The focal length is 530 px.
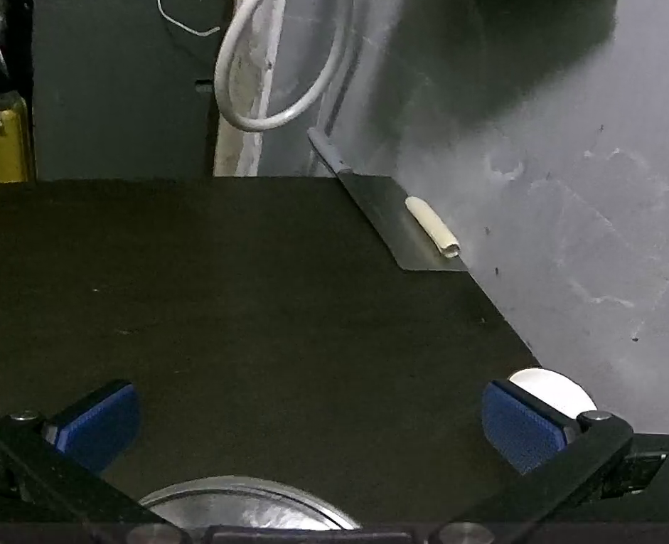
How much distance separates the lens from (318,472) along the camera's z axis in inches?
12.64

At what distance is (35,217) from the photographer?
44.6cm

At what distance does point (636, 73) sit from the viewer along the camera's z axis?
332mm

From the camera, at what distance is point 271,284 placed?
1.487ft

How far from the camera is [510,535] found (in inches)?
2.23

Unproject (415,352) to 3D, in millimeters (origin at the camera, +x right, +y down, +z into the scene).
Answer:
(66, 65, 427)

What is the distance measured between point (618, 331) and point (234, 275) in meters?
0.32

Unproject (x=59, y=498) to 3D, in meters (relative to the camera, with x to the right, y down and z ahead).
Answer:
(-0.038, 0.032, 0.062)

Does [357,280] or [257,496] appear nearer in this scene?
[257,496]

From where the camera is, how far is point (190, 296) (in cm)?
41.8

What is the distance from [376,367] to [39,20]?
97.8cm

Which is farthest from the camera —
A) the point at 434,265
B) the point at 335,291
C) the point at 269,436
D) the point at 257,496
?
the point at 434,265

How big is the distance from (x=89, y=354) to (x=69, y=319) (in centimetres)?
3.9

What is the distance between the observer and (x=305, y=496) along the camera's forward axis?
0.27 meters

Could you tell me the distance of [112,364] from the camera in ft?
1.14

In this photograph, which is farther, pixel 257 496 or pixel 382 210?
pixel 382 210

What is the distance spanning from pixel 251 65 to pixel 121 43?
411 mm

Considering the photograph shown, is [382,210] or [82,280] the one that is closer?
[82,280]

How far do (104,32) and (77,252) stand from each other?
749mm

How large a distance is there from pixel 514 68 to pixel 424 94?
0.485ft

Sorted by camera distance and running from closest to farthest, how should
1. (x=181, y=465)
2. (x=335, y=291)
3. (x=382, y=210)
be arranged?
(x=181, y=465) < (x=335, y=291) < (x=382, y=210)

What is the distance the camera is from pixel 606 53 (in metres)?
0.35

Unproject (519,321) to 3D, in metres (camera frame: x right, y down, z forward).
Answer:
(0.173, 0.046, 0.478)
